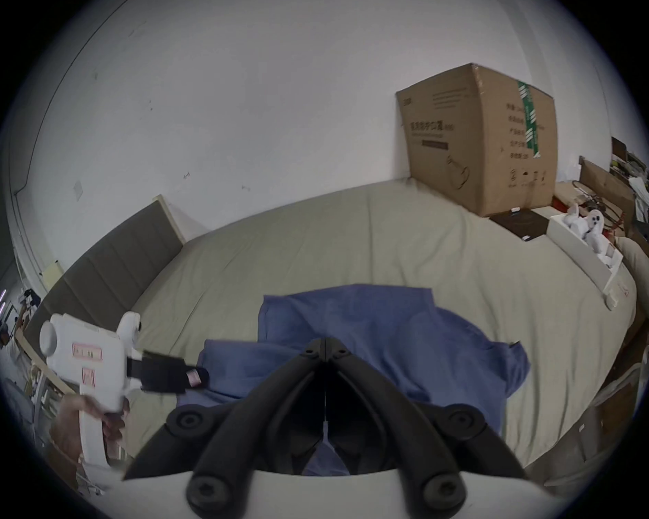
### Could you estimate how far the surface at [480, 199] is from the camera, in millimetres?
Close to 479 millimetres.

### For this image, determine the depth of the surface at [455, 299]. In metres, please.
Roughly 0.301 metres.

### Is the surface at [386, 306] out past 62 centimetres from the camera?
No.

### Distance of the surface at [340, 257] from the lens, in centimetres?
Approximately 49.9 centimetres.

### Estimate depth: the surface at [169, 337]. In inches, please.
15.6 inches, roughly.

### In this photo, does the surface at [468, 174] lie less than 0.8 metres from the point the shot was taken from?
Yes.

